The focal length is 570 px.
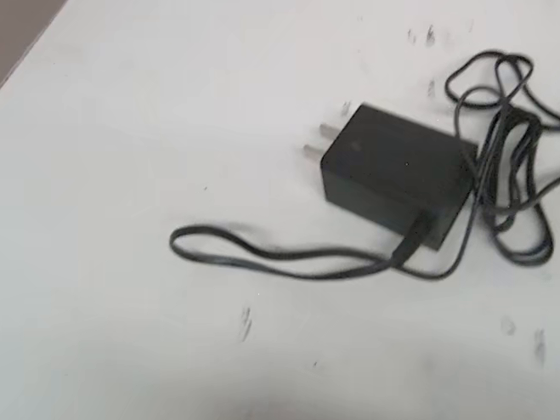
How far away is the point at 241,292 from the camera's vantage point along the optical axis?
0.22 meters

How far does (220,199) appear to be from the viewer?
24.8 cm

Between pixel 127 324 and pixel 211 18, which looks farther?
pixel 211 18

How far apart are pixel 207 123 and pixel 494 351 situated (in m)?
0.16

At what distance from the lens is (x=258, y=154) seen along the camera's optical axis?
0.852ft

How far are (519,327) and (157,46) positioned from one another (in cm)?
23.0

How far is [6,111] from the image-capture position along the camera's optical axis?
1.015 ft

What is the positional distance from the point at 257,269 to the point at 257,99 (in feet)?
0.30

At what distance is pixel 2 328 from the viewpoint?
23.0cm

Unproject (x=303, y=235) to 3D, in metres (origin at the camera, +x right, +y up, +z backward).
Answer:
(0.009, -0.009, -0.230)

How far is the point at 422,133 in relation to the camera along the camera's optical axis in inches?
8.48

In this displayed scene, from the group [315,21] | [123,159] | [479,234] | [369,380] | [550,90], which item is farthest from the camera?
[315,21]

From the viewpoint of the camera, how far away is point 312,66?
0.941 feet

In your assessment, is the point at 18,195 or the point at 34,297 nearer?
the point at 34,297

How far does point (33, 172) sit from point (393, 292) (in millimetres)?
181

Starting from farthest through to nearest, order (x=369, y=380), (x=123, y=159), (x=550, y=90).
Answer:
(x=123, y=159) > (x=550, y=90) > (x=369, y=380)

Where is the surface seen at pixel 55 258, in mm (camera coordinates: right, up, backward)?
(-96, -19, -246)

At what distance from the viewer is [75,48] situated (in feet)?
1.09

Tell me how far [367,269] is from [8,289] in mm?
149

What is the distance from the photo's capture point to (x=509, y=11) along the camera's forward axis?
28.5cm

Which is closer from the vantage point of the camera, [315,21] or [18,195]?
[18,195]

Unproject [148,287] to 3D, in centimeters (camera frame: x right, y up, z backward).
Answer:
(-5.3, -2.8, -23.0)

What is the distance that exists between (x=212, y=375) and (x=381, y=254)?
0.241 feet
